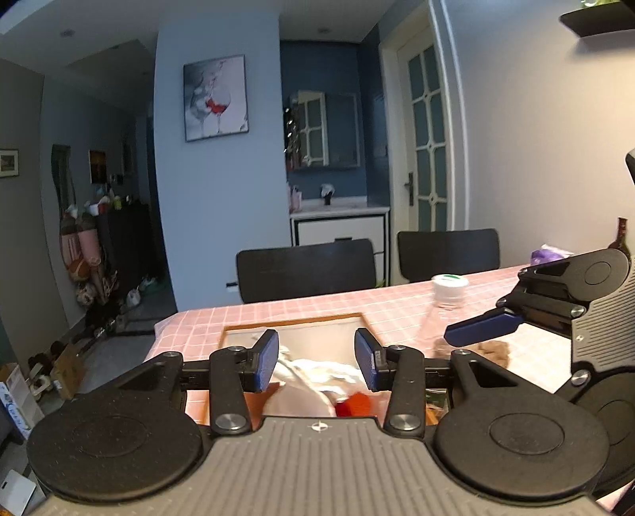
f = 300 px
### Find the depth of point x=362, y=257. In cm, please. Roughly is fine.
79 cm

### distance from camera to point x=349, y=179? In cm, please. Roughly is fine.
230 cm

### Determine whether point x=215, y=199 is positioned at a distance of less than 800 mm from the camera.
No

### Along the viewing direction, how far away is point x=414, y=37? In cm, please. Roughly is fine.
134 cm

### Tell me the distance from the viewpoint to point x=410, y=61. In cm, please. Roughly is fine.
150 cm

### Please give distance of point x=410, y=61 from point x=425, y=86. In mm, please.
266 mm

